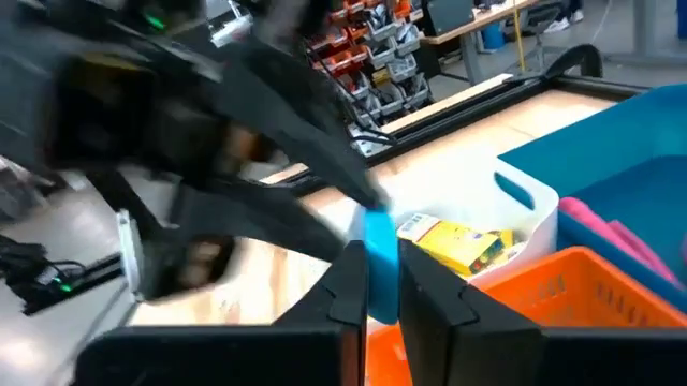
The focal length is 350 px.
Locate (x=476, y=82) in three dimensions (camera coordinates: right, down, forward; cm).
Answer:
(92.6, -79.7, 243.5)

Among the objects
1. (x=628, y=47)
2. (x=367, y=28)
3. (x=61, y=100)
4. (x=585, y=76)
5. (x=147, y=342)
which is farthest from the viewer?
(x=628, y=47)

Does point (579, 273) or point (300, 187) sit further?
point (300, 187)

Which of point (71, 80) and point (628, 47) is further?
point (628, 47)

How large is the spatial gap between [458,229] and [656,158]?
8.59 inches

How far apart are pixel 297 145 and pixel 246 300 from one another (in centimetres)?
31.0

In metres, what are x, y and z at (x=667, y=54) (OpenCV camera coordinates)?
(2.166, -0.948, 2.314)

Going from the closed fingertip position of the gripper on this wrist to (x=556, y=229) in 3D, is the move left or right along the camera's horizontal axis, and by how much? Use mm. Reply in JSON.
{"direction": "right", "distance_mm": 129}

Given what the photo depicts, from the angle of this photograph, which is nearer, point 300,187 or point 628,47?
point 300,187

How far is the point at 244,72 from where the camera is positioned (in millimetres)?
143

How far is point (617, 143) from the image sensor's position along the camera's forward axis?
1.073 ft

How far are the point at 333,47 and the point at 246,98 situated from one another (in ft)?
6.758

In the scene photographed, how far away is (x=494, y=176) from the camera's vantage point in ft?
0.975

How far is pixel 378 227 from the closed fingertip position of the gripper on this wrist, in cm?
0.8

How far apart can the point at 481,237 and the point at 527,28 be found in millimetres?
3413

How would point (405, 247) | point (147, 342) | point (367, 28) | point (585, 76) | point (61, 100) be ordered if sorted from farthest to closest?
1. point (367, 28)
2. point (585, 76)
3. point (61, 100)
4. point (405, 247)
5. point (147, 342)

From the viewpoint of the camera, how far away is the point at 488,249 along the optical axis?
26.5cm

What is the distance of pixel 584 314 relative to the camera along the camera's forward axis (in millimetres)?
218

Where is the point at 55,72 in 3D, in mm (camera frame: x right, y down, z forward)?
(-101, -43, 120)

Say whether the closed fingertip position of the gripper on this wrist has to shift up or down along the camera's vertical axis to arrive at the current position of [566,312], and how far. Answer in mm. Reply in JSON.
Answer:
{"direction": "down", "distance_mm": 57}

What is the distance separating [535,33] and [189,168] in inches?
148.23

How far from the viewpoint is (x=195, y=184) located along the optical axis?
0.165 metres

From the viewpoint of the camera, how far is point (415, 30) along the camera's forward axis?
1.985 metres

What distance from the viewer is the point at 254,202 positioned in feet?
0.514

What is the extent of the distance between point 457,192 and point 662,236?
15.6 centimetres

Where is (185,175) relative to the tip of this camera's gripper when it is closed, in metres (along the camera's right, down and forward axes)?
(-0.086, -0.028, 0.055)

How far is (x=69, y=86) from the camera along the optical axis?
0.125m
